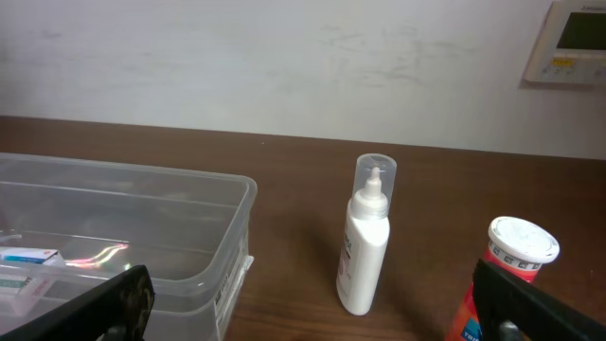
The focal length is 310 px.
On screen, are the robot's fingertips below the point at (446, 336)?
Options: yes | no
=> no
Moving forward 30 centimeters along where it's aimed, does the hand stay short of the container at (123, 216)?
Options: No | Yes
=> No
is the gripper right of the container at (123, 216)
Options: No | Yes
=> Yes
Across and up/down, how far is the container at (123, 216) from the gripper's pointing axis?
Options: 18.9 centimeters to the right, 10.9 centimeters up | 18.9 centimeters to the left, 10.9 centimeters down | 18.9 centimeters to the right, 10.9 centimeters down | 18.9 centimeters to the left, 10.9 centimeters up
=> 18.9 centimeters to the left, 10.9 centimeters down
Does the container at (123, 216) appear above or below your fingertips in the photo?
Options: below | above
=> above
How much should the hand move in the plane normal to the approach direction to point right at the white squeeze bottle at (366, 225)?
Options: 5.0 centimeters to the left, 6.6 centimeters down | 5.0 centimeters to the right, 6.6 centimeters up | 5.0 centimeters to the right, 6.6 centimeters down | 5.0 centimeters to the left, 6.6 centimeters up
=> 5.0 centimeters to the right, 6.6 centimeters down
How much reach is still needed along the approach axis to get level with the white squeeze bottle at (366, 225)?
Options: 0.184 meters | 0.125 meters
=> 0.125 meters
